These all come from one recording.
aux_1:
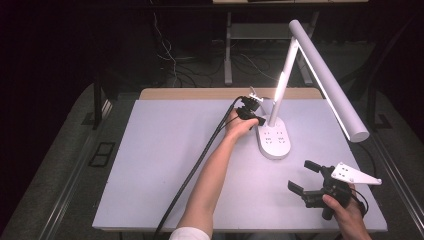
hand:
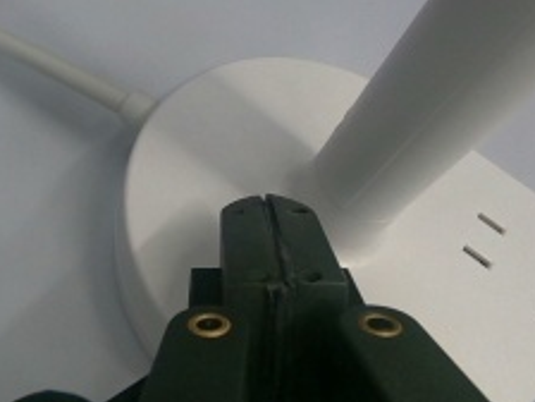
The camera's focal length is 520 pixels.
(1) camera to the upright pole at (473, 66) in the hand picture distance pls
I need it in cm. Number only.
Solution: 7.8
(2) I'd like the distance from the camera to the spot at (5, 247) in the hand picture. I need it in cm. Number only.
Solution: 12.8
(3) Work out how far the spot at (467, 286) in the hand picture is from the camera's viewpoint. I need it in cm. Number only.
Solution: 13.1
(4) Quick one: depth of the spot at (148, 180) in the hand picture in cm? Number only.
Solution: 11.7
